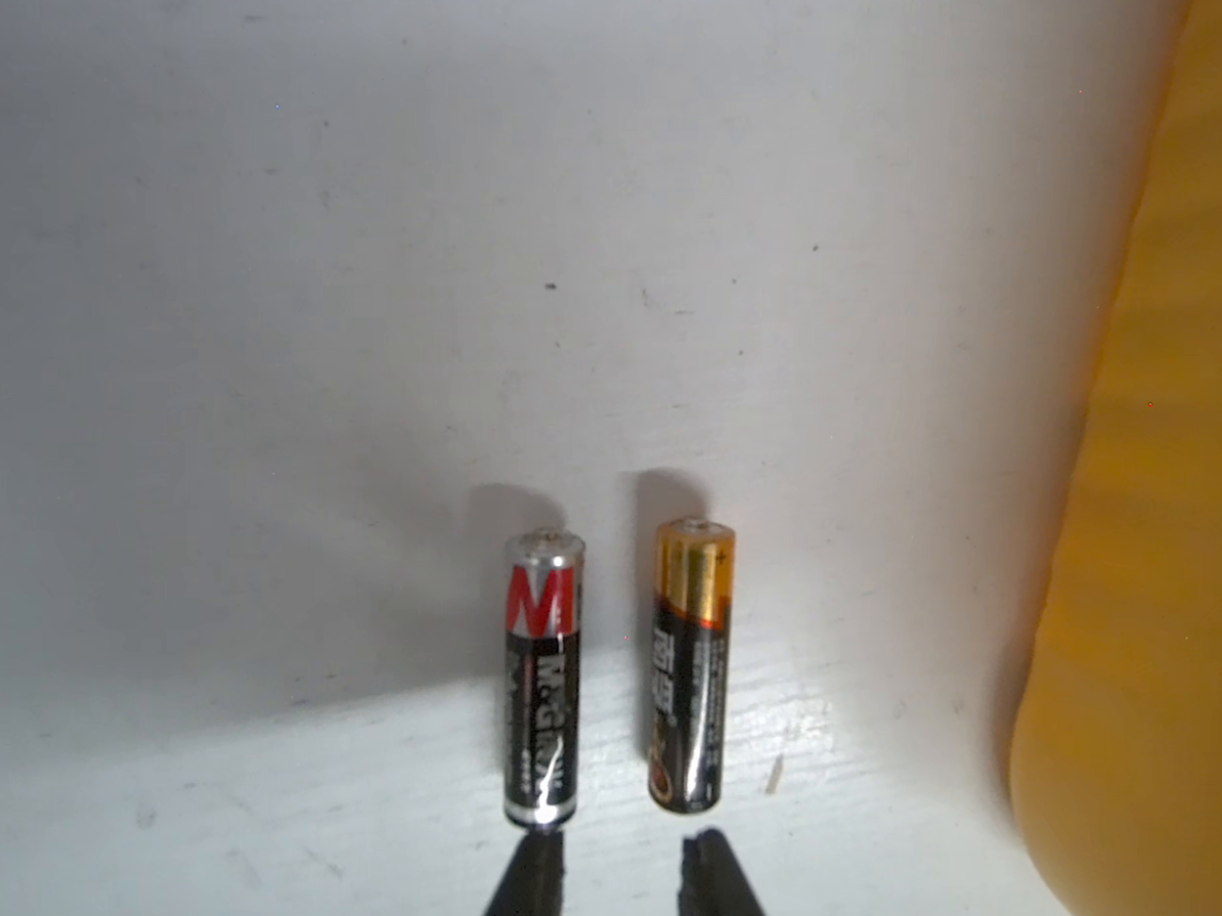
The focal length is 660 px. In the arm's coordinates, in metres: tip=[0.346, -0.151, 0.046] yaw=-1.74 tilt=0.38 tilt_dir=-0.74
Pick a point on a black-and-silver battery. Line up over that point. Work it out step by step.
Black-and-silver battery: pixel (548, 551)
Going straight down, the gripper lands at: (593, 739)
Offset right in the image ≈ -0.009 m
Offset up in the image ≈ 0.039 m
Image right, in the arm's axes = (cos(yaw), sin(yaw)) = (cos(-1.74), sin(-1.74)) = (-0.168, -0.986)
Image up, in the arm's axes = (-sin(yaw), cos(yaw)) = (0.986, -0.168)
Move = offset right * image right + offset up * image up = -0.009 * (-0.168, -0.986) + 0.039 * (0.986, -0.168) = (0.040, 0.002) m
Target = tip + move = (0.346, -0.151) + (0.040, 0.002) = (0.386, -0.149) m
Length of the move = sqrt(0.040^2 + 0.002^2) = 0.040 m
Lined up to begin with (within 0.02 m)? 0.040 >= 0.02, so no
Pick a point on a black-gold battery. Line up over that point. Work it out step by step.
Black-gold battery: pixel (691, 543)
Going straight down, the gripper lands at: (593, 739)
Offset right in the image ≈ 0.016 m
Offset up in the image ≈ 0.039 m
Image right, in the arm's axes = (cos(yaw), sin(yaw)) = (cos(-1.74), sin(-1.74)) = (-0.168, -0.986)
Image up, in the arm's axes = (-sin(yaw), cos(yaw)) = (0.986, -0.168)
Move = offset right * image right + offset up * image up = 0.016 * (-0.168, -0.986) + 0.039 * (0.986, -0.168) = (0.036, -0.022) m
Target = tip + move = (0.346, -0.151) + (0.036, -0.022) = (0.382, -0.173) m
Length of the move = sqrt(0.036^2 + (-0.022)^2) = 0.042 m
Lined up to begin with (within 0.02 m)? 0.042 >= 0.02, so no
